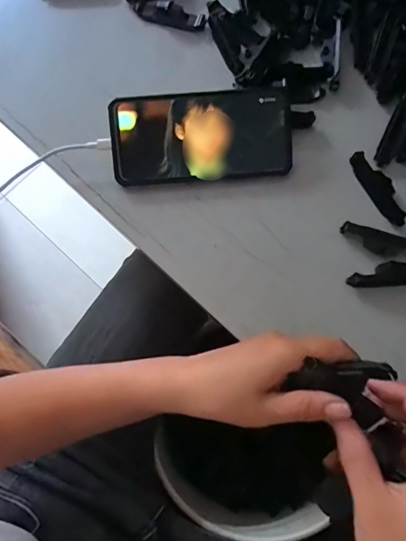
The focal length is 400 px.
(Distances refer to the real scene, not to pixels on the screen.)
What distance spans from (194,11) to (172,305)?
0.324 metres

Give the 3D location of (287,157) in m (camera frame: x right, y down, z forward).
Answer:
(0.081, -0.108, 0.381)

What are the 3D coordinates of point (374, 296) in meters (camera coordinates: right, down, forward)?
(0.155, 0.024, 0.361)

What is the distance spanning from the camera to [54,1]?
17.79 inches

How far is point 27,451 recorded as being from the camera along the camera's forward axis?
0.300m

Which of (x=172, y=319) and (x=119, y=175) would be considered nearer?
(x=119, y=175)

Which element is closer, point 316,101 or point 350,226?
point 350,226

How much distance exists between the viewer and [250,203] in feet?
1.258

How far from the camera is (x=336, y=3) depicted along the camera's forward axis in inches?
16.68

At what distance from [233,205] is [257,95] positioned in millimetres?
107

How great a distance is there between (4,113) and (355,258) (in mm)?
391

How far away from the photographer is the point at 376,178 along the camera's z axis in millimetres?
381

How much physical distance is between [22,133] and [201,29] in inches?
8.97

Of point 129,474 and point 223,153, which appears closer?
point 223,153

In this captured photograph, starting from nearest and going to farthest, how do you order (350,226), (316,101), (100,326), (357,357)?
(357,357), (350,226), (316,101), (100,326)

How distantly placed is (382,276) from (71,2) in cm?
44.5

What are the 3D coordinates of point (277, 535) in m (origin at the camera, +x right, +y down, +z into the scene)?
(0.092, 0.331, 0.498)

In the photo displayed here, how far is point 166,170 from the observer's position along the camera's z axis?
38.2cm

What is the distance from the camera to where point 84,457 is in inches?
18.15

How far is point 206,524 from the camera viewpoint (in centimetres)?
49.2

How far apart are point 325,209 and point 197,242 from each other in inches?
4.98

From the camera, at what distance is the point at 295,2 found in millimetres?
424

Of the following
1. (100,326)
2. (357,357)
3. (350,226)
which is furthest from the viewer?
(100,326)
